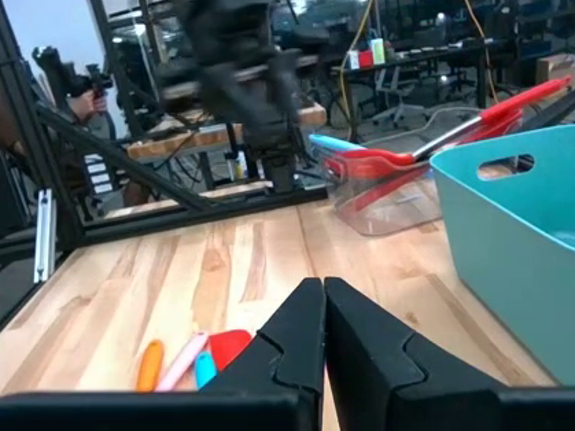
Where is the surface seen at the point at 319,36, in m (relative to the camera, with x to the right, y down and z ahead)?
(0.036, -0.202, 0.507)

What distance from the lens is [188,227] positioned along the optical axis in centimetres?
73.6

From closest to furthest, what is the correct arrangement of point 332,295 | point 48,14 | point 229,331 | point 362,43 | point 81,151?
1. point 332,295
2. point 229,331
3. point 81,151
4. point 48,14
5. point 362,43

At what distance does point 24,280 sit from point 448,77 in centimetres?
402.8

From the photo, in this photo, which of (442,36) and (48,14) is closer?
(48,14)

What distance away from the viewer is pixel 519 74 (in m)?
4.002

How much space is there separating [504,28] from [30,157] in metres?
4.125

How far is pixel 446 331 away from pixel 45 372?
370 mm

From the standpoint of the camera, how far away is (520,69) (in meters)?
3.990

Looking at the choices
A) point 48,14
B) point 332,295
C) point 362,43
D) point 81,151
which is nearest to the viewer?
point 332,295

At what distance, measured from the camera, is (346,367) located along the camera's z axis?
8.3 centimetres

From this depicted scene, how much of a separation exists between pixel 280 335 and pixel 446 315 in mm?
353

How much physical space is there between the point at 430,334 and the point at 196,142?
1442mm

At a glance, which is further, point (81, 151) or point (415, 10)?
point (415, 10)

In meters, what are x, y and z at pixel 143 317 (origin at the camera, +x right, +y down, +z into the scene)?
(-0.157, 0.111, 0.482)

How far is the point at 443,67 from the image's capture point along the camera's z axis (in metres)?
3.992

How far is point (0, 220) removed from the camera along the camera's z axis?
280.3 centimetres

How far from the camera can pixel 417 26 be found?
360.2 centimetres

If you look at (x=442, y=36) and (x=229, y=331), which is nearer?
(x=229, y=331)

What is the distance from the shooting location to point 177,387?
1.190ft

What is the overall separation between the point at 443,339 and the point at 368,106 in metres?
3.636

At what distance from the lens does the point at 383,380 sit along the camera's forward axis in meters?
0.063

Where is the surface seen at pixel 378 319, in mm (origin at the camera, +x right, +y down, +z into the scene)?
(17, 19, 81)
